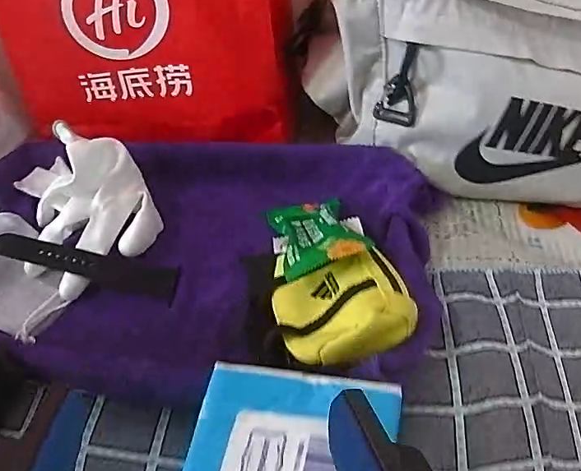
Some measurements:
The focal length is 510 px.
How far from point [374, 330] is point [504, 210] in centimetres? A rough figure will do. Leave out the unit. 21
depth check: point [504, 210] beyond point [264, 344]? yes
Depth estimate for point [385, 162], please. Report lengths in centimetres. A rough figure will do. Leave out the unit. 37
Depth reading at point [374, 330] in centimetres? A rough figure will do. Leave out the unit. 24
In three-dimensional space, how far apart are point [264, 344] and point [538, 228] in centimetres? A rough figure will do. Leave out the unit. 25
